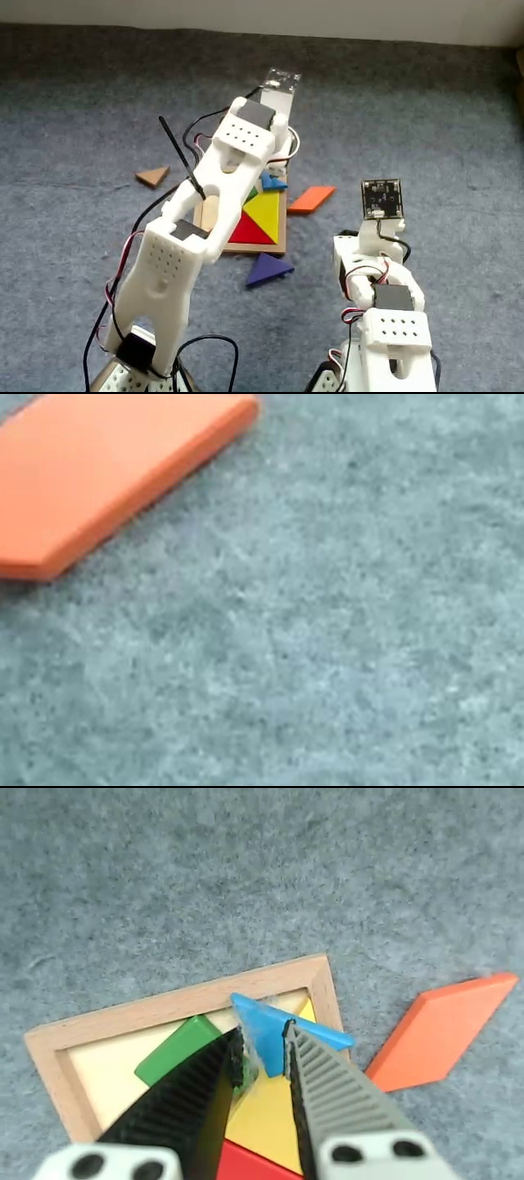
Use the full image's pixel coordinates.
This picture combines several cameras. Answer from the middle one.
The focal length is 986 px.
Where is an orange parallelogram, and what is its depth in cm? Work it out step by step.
Position in the image: (46, 478)
Opposite edges: (7, 421), (95, 546)
Span in pixels = √((95 - 7)² + (546 - 421)²) = 153 px
Real span ≈ 2.7 cm
Distance from the camera = focal length · real span / span in pixels = 986 · 2.7 / 153 = 17.4 cm
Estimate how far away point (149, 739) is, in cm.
16.5
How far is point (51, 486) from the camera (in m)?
0.167
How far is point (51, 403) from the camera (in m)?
0.172
